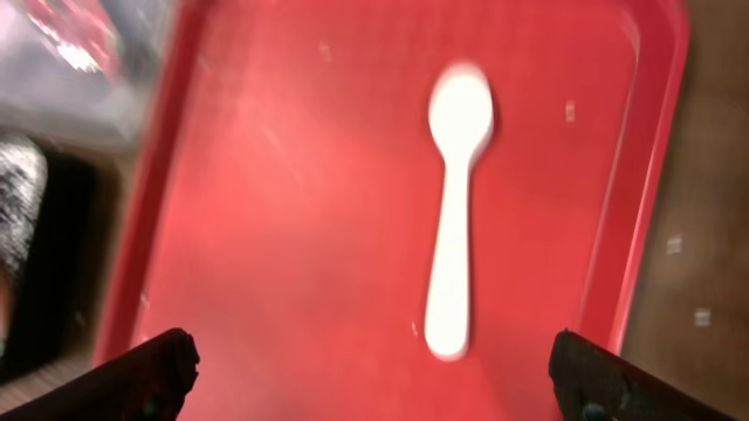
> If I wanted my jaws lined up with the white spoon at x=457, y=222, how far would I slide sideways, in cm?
Right by 4.6 cm.
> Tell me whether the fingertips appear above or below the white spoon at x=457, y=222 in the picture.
Below.
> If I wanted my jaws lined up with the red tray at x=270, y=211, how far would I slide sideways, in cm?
Left by 6.5 cm.
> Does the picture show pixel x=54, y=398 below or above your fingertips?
Below.
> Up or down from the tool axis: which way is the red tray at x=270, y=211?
Down.
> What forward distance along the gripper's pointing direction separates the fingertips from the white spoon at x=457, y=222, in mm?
114 mm.
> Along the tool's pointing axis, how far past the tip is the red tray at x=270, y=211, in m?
0.148 m.
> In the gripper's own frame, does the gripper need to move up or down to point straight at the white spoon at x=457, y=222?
Down.
